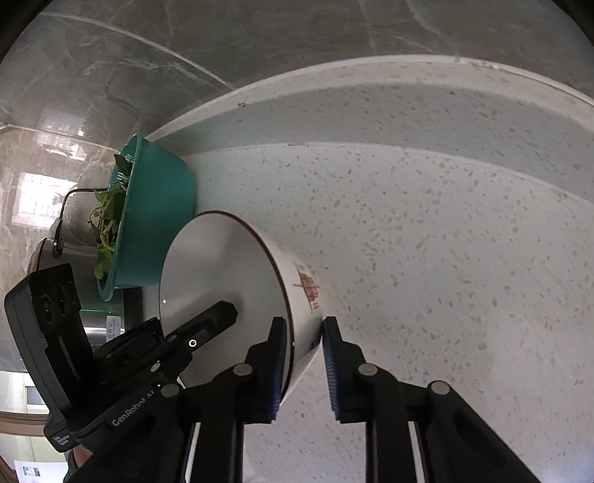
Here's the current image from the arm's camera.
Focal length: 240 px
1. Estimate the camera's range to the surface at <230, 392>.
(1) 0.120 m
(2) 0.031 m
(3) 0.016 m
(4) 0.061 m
4
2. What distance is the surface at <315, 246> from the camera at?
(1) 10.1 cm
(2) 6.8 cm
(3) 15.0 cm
3
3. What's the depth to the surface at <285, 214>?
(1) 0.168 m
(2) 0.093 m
1
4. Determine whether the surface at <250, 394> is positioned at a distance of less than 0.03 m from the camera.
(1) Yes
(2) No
2
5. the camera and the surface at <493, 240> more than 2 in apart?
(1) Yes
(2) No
1
